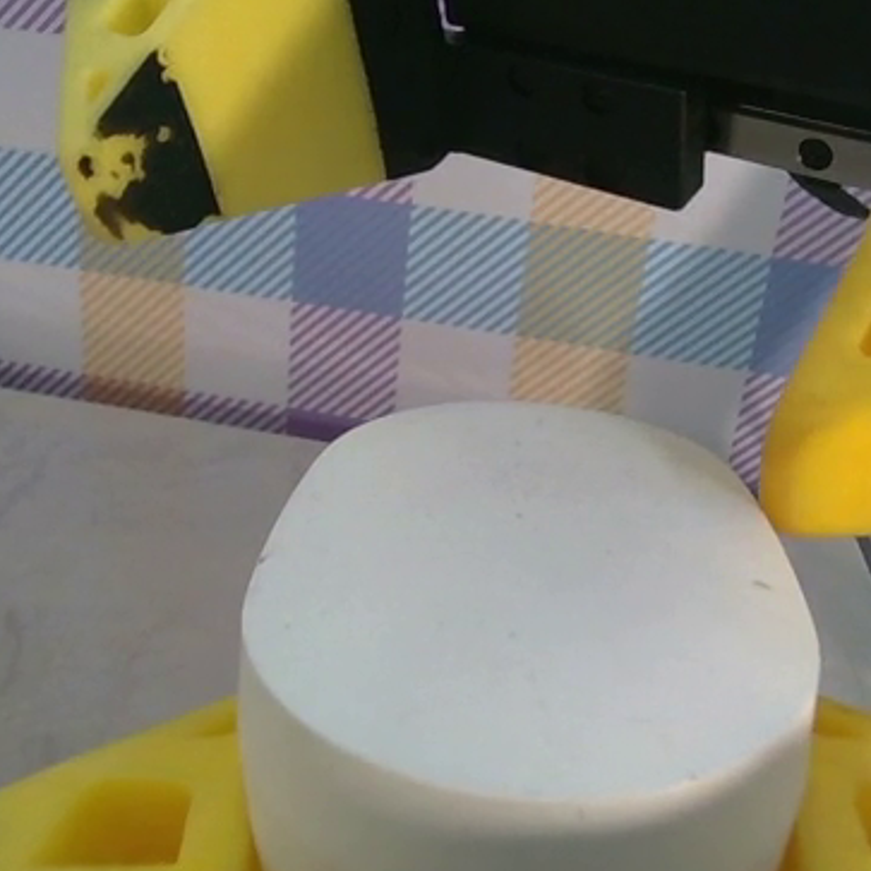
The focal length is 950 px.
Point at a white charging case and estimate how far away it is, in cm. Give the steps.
Position in the image: (533, 644)
Opposite edges: (243, 679), (817, 679)
Size in pixels = 817 - 243 = 574 px
Physical size ~ 3.8 cm
Distance = focal length * physical size / size in pixels = 950 * 3.8 / 574 = 6.3 cm
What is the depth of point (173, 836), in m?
0.068
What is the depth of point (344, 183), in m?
0.162
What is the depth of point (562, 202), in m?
0.678
